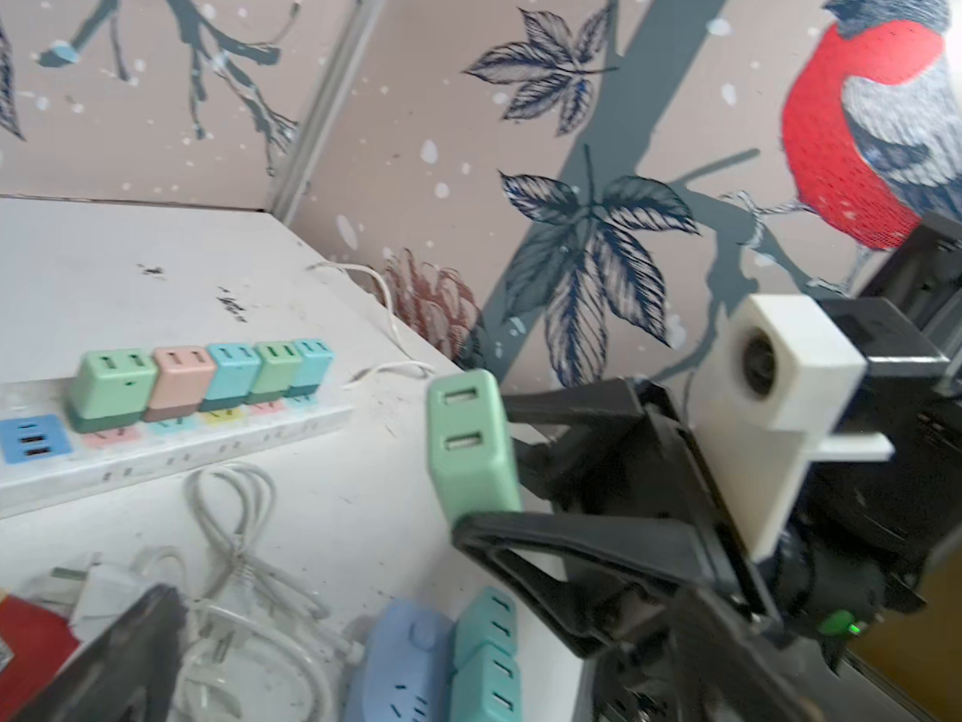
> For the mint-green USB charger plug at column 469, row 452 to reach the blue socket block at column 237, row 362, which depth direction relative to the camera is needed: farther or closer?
farther
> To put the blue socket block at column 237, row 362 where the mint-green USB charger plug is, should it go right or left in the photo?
right
